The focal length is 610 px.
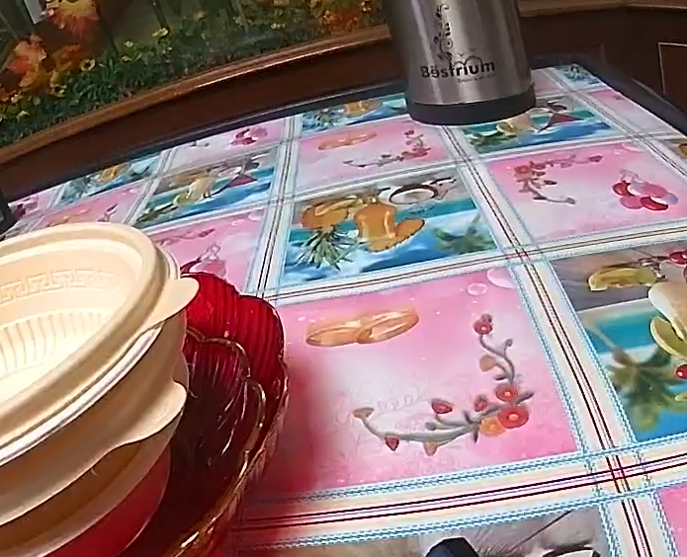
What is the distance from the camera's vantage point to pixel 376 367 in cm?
26.4

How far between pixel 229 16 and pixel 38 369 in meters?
1.265

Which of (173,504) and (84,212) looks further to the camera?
(84,212)

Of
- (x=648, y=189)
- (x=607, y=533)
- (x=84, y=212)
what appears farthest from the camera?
(x=84, y=212)

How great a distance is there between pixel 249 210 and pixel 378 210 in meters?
0.108

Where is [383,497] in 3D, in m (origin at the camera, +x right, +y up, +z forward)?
(0.016, -0.075, 0.202)

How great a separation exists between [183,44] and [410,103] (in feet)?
3.113

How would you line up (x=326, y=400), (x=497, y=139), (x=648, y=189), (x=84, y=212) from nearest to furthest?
(x=326, y=400) → (x=648, y=189) → (x=497, y=139) → (x=84, y=212)

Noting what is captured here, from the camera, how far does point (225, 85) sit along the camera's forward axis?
1.296 meters

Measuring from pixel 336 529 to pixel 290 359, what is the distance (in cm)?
10.3

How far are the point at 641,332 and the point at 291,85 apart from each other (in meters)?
1.173

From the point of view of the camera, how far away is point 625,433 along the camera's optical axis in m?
0.202

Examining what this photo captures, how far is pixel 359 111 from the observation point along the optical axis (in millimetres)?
634

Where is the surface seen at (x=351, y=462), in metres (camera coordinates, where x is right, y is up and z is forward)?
(0.004, -0.067, 0.218)

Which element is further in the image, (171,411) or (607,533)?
(607,533)

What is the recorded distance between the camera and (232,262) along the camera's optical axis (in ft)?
1.272

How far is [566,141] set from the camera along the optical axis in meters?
0.452

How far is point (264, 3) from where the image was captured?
4.231ft

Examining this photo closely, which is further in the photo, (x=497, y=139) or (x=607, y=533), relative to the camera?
(x=497, y=139)

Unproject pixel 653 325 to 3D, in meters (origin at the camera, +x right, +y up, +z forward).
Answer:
(0.141, -0.015, 0.249)

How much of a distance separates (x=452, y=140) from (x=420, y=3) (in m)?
0.126

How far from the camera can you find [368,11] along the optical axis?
1.280 m

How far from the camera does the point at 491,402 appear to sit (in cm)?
23.2
